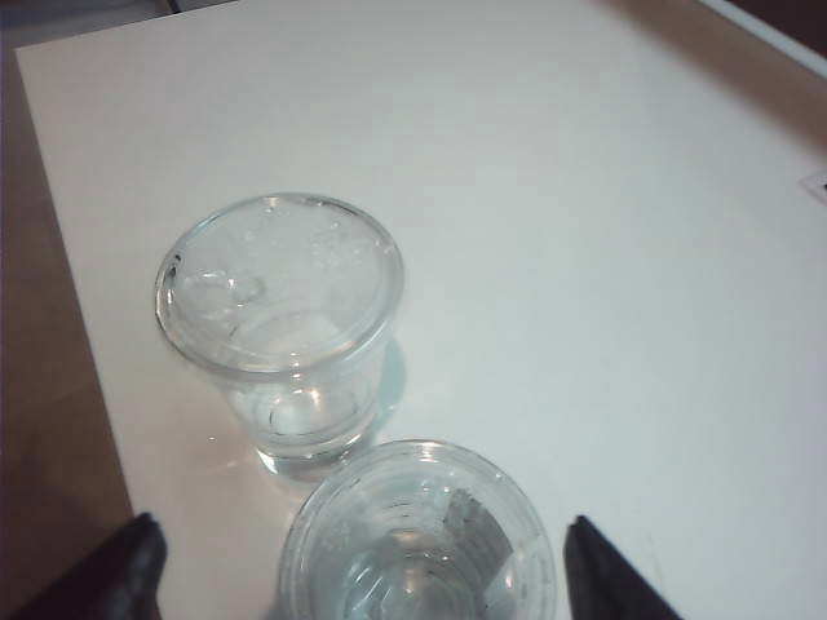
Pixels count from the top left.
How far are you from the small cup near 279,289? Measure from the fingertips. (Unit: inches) Approx. 5.8 in.
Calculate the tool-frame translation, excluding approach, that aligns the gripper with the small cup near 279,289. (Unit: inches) 1.9 in to the left, 1.3 in down.
